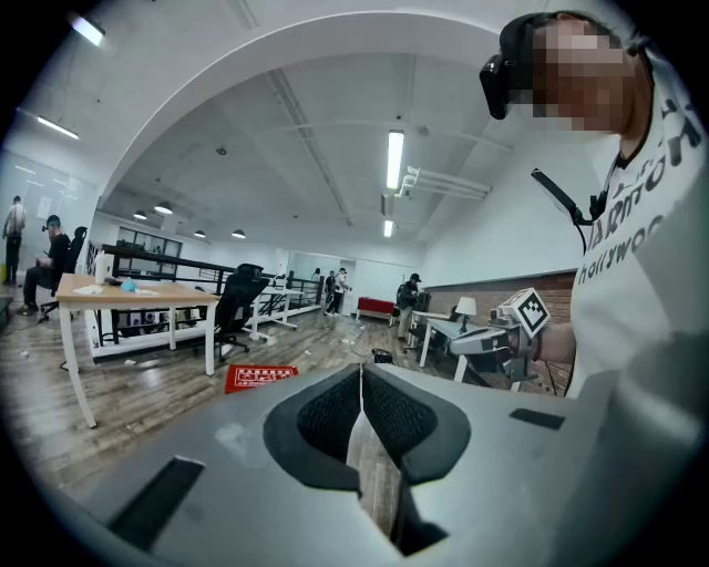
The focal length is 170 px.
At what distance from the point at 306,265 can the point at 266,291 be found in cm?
417.2

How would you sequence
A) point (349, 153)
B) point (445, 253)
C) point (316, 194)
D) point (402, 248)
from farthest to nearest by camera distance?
point (402, 248)
point (316, 194)
point (445, 253)
point (349, 153)

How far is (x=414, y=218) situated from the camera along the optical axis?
4489 millimetres

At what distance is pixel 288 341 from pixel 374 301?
335.2 cm

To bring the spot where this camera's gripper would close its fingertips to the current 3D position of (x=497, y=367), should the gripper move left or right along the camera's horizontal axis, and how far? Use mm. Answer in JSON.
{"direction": "right", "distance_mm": 253}

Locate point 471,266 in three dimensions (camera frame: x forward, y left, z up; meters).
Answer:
(2.495, -1.917, 0.259)

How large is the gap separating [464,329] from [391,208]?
279.9 cm

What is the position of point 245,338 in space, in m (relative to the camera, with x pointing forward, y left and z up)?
(2.175, 1.690, -0.857)

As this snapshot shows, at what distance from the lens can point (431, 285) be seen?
4477 millimetres

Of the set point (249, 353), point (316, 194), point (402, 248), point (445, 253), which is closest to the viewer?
point (249, 353)

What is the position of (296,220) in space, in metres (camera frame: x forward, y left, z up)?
(6.116, 2.394, 2.386)

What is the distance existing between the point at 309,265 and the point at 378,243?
2791mm

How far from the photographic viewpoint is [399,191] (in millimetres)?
2753

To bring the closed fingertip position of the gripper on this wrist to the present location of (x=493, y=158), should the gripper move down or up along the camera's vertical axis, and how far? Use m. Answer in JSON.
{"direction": "up", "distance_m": 1.772}

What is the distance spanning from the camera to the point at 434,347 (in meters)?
2.86

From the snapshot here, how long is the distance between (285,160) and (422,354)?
14.911 ft

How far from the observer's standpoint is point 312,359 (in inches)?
82.31

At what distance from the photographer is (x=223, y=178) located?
3.52m

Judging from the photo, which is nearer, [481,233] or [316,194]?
[481,233]

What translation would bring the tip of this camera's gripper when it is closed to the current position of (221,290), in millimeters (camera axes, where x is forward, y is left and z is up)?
(1958, 2025, -80)

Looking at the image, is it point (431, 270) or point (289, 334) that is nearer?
point (289, 334)

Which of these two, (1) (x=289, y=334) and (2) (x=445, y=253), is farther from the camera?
(2) (x=445, y=253)

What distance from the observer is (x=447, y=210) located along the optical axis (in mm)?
3477

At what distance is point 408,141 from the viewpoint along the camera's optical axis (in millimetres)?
1986

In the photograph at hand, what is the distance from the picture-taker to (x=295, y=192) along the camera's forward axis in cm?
425.9

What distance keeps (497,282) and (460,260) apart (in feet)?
4.03

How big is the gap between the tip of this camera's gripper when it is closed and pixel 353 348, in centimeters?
289.6
